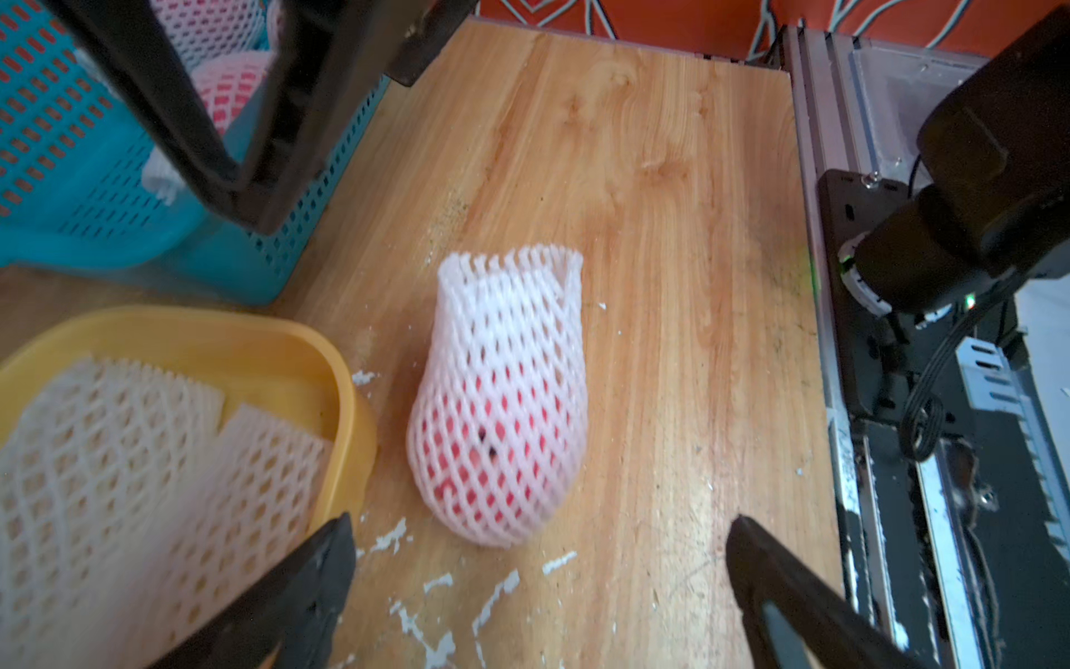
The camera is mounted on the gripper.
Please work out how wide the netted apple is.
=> 69 mm.
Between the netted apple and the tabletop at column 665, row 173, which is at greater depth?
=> The tabletop.
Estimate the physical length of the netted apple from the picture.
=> 111 mm.
